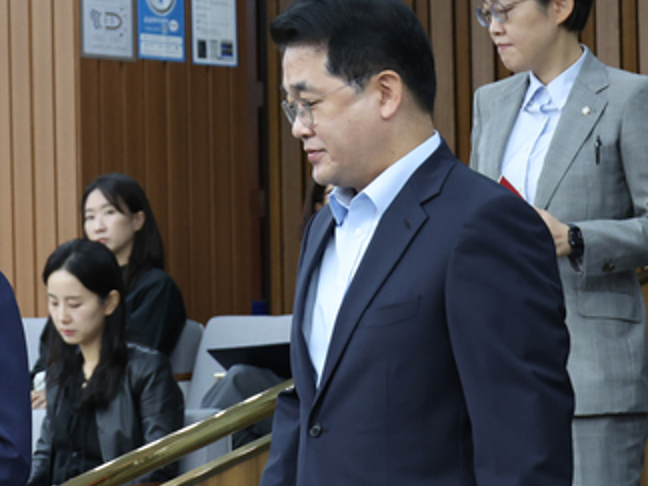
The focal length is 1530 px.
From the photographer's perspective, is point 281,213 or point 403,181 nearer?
point 403,181

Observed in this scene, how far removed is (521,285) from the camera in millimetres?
1791

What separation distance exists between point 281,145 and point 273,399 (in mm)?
4820

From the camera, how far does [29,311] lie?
20.5 ft

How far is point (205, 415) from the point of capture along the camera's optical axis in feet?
14.4

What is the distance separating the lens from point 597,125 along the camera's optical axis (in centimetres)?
280

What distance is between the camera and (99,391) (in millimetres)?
4195

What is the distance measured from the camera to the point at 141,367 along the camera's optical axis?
423cm

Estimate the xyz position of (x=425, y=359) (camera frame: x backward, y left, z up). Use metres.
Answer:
(-1.81, -0.12, -0.14)

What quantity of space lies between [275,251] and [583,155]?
5213 millimetres

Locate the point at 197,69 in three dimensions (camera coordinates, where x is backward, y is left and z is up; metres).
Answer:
(-6.49, 0.53, 0.73)

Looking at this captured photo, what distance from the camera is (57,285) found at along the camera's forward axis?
4251 mm

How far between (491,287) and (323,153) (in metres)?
0.28

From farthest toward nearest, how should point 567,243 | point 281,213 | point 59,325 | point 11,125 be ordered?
point 281,213 → point 11,125 → point 59,325 → point 567,243

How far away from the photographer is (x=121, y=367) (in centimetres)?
423

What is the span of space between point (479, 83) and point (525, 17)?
15.3ft

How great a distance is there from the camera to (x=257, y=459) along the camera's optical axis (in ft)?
11.0

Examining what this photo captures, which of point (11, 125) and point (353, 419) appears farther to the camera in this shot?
point (11, 125)

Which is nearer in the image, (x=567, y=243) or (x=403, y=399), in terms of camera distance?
(x=403, y=399)

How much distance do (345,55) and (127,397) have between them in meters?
2.48

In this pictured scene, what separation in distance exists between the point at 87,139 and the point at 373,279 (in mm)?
4319

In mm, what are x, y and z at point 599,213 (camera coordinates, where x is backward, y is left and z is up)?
(-2811, -500, 54)

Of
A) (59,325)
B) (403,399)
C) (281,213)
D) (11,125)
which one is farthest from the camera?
(281,213)
